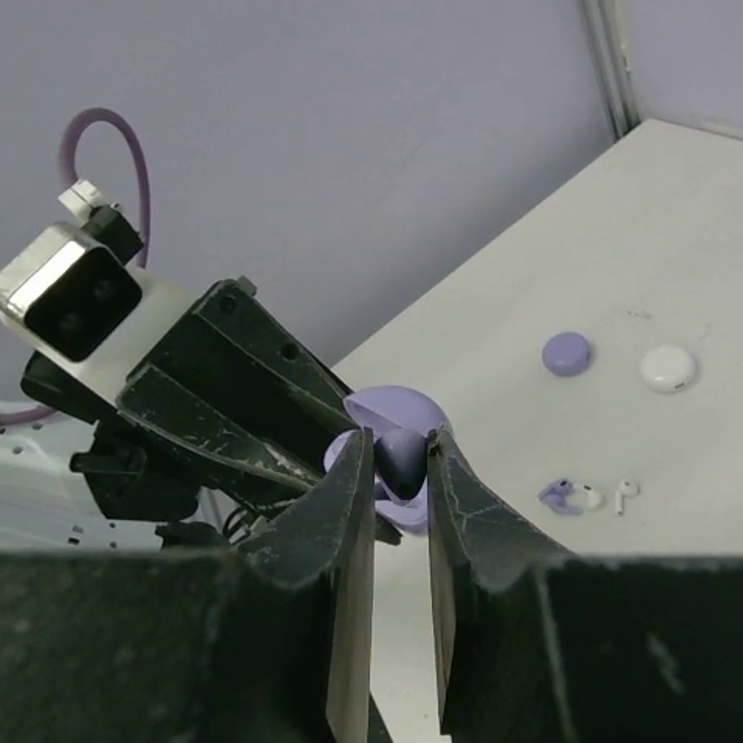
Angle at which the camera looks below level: 39°
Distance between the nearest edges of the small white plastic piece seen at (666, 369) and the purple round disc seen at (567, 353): 55 mm
